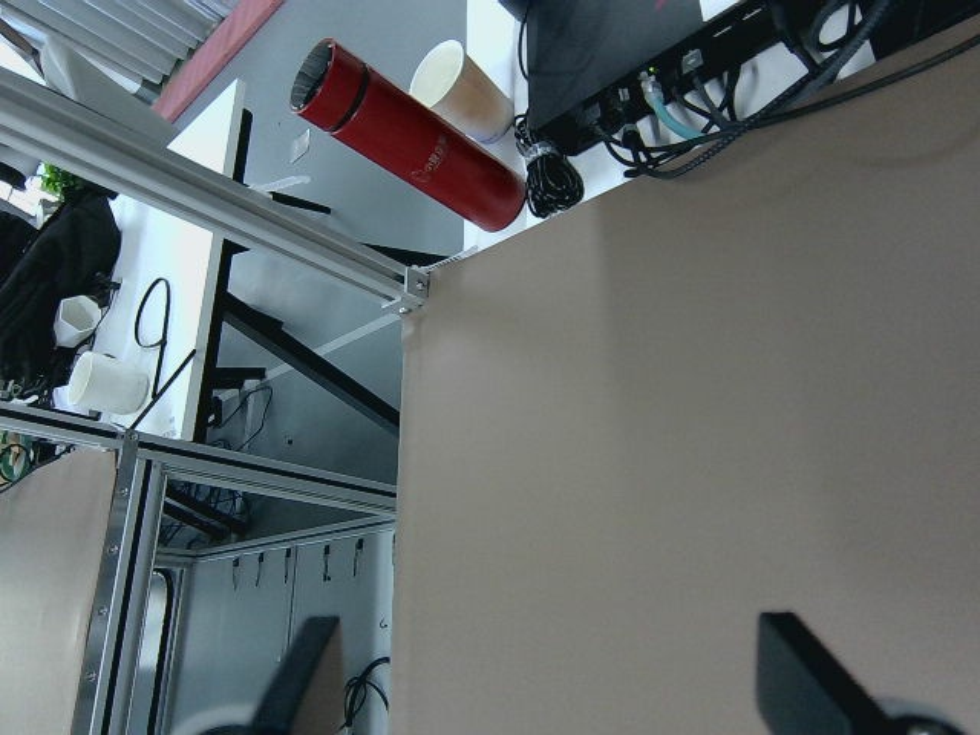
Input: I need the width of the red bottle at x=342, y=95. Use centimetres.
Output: 6.2 centimetres
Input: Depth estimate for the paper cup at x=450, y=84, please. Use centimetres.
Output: 67.7 centimetres
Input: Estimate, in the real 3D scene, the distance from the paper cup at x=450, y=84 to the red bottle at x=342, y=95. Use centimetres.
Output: 14.8 centimetres
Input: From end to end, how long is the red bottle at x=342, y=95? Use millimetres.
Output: 231 millimetres
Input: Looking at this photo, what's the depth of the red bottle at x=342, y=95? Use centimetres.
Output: 56.5 centimetres
